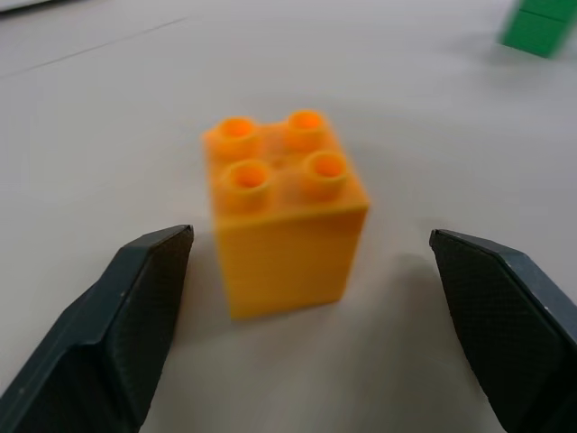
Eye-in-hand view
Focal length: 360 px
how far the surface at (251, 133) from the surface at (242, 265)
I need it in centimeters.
Estimated: 3.1 centimeters.
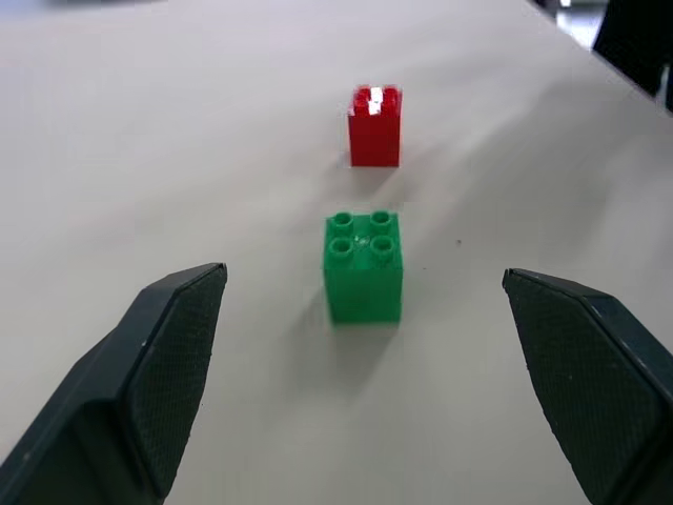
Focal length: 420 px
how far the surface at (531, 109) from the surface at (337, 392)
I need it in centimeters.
Estimated: 27.0 centimeters.
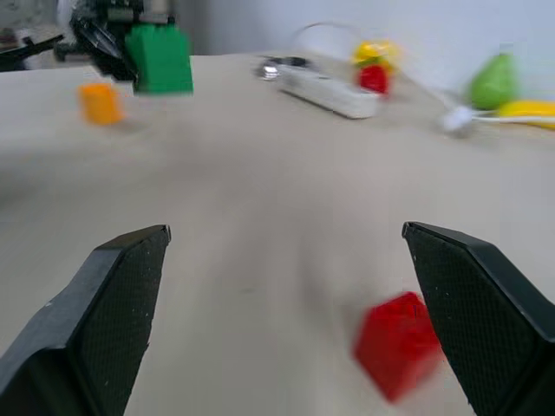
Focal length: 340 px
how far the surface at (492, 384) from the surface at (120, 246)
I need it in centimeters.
Estimated: 8.0 centimeters.
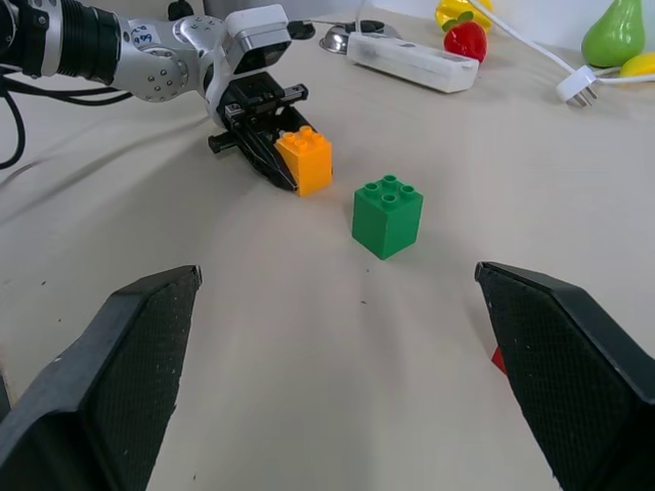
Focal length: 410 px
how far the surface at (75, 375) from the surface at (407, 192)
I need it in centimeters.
Estimated: 21.8 centimeters.
